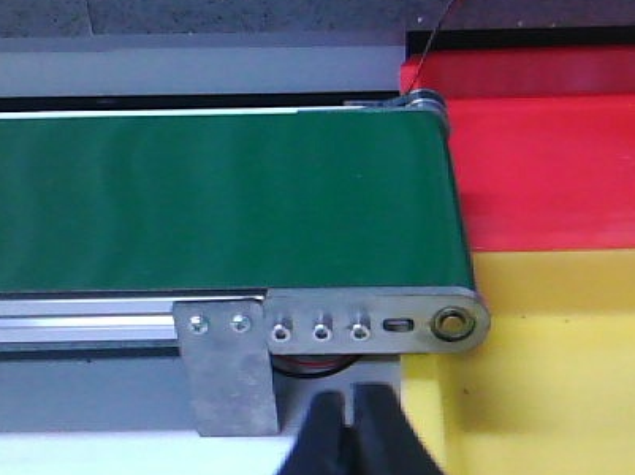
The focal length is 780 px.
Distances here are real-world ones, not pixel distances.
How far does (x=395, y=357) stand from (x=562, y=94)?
1.000 feet

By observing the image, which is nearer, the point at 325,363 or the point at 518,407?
the point at 518,407

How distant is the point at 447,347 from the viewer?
0.286 m

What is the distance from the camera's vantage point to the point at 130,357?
0.361 m

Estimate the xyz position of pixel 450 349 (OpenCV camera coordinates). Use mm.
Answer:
(49, 41, 286)

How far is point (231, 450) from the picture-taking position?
0.312 meters

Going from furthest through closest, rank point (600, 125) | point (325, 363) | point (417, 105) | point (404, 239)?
point (600, 125) → point (417, 105) → point (325, 363) → point (404, 239)

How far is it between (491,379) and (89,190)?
0.194 m

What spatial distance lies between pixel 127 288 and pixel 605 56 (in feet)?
1.313

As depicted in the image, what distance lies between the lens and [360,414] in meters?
0.106

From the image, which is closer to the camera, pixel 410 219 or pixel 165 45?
pixel 410 219

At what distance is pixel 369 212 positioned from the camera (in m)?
0.323

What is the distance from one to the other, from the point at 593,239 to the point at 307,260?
0.148 metres

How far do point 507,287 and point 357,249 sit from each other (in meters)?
0.097

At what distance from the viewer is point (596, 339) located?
34.7 centimetres

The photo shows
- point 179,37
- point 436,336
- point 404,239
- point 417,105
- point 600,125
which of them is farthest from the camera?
point 179,37

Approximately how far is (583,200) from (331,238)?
201 millimetres

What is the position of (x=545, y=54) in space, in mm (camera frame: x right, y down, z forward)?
(161, -129, 546)

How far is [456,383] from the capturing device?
0.331m

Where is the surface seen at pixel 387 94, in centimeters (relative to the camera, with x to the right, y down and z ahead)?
(5.2, -10.8, 58.4)

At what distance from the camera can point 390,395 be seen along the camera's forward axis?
0.112 metres

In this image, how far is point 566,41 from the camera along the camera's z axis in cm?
54.7

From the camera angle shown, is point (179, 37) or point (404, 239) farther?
point (179, 37)
